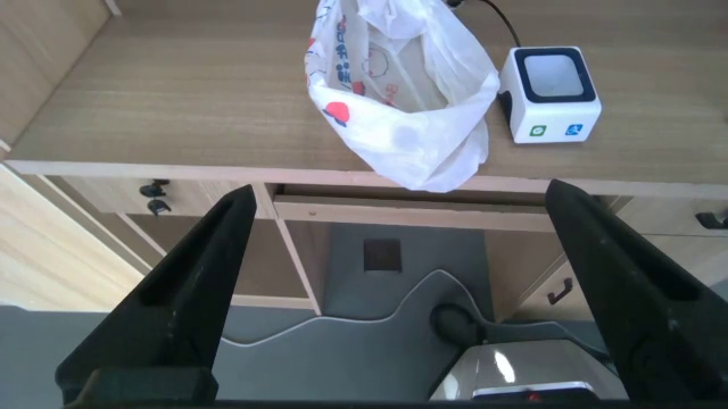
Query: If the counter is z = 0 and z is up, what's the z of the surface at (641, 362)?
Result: It's 10.6 in up.
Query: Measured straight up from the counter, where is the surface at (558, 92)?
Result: Its height is 2.3 in.
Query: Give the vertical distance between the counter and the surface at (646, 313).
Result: Its height is 10.9 in.
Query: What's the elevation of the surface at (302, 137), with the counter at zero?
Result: Its height is 0.0 in.
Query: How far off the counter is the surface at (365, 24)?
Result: Its height is 1.1 in.
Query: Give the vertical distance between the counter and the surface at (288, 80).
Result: Its height is 0.0 in.
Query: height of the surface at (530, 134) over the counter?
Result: It's 0.8 in up.
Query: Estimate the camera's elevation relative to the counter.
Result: It's 14.1 in up.
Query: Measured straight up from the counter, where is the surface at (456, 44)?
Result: Its height is 1.5 in.
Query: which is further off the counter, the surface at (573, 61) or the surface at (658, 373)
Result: It's the surface at (658, 373).
